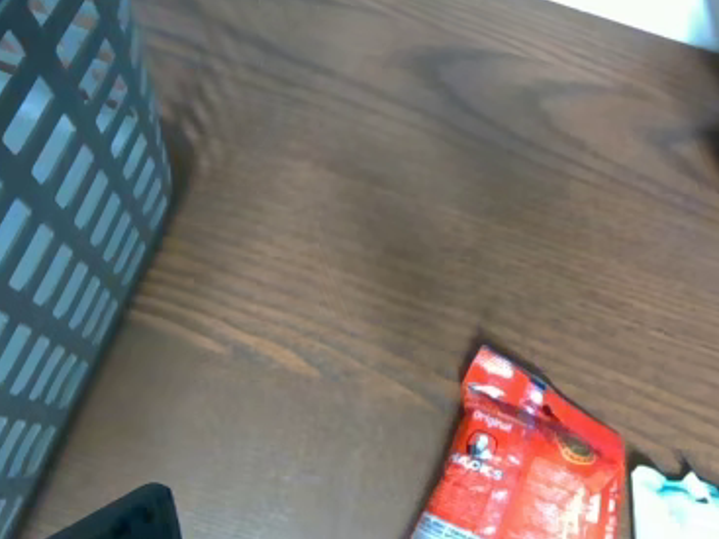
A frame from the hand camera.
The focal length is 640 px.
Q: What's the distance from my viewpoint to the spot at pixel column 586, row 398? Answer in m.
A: 0.414
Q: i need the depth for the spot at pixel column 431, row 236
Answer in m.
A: 0.452
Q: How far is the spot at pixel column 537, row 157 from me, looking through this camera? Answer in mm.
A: 476
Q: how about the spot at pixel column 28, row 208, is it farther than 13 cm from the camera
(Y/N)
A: Y
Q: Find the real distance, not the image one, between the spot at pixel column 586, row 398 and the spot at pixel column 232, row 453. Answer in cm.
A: 23.3
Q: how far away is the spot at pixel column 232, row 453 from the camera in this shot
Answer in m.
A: 0.401
